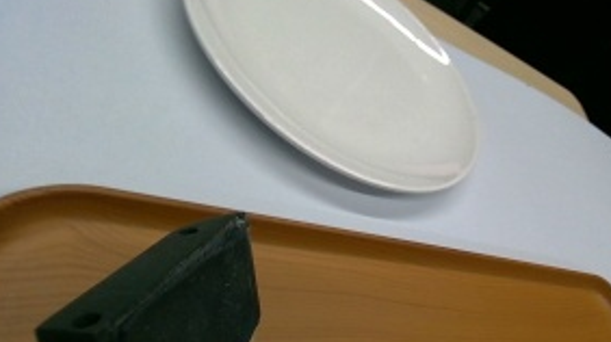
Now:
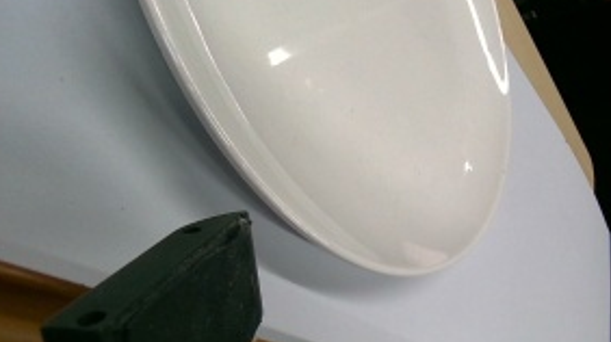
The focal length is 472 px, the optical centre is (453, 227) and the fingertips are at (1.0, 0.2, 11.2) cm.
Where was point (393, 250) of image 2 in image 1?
[412, 174]
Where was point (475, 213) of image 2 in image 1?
[463, 144]
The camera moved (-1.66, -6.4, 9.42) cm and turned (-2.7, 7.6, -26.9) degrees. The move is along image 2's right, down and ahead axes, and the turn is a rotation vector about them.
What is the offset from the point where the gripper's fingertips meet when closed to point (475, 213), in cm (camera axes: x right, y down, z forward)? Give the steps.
Match in image 1: (463, 144)
Lens distortion: small
With the camera's turn undone = (463, 144) rotated by (2.7, -7.6, 26.9) degrees = (444, 121)
Parallax in y = 121 - 213 = -92 px
Pixels from centre = 121 - 227 = -106 px
Depth = (focal length * move down - pixels from centre * move ahead) / parallax = (472 * (-6.4) - (-106) * 9.42) / (-92) = (-3020.8 - (-998.52)) / (-92) = -2022.28 / (-92) = 22.0 cm
Right of the camera = (x - centre x) * depth / focal length = (475 - 453) * 22.0 / 472 = 1.0 cm
Down from the camera = (y - centre y) * depth / focal length = (213 - 227) * 22.0 / 472 = -0.7 cm
Offset = (right, down, depth) - fingertips = (1.0, -0.7, 22.0) - (1.0, 0.2, 11.2) = (0.0, -0.9, 10.8) cm
Between the fingers? no
